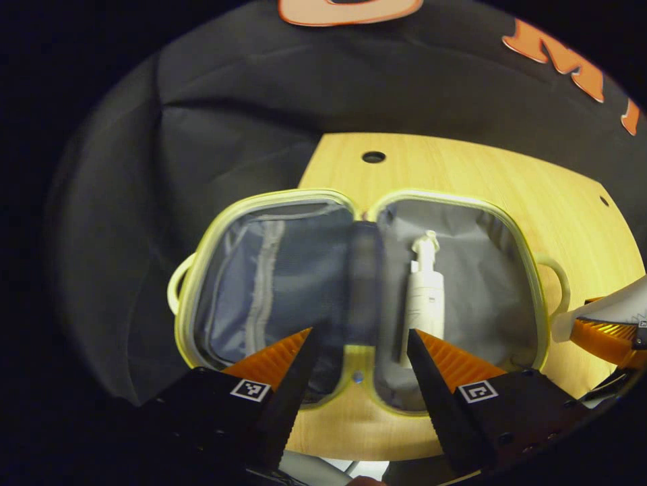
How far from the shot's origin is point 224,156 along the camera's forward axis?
21.50 inches

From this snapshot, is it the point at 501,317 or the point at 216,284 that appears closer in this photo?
the point at 501,317

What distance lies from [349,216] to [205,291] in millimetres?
246

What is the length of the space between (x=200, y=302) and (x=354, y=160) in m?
0.46

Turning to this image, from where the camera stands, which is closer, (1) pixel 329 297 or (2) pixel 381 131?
(1) pixel 329 297

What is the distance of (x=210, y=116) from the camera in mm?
419

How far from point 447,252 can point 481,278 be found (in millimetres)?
69

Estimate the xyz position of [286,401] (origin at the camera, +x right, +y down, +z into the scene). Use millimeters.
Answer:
(-21, 76, 68)

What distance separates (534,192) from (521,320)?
412 millimetres

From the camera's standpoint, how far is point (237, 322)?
0.847ft

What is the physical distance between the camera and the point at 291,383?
8.2 centimetres

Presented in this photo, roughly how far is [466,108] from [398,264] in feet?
1.60

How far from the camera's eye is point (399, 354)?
0.698 ft

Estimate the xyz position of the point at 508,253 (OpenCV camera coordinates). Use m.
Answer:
(0.256, 0.016, 0.220)

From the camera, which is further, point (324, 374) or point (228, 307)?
point (228, 307)

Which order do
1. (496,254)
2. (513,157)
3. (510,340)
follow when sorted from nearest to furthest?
1. (510,340)
2. (496,254)
3. (513,157)

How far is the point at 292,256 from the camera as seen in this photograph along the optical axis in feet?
0.99

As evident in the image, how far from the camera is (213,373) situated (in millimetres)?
72

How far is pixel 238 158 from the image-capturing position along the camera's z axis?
0.57m

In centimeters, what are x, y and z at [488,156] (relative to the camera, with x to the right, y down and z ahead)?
(43.7, -27.9, 41.7)

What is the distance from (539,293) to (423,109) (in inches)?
20.90

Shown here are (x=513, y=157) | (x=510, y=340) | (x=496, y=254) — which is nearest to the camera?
(x=510, y=340)

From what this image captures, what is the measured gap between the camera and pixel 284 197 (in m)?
0.33
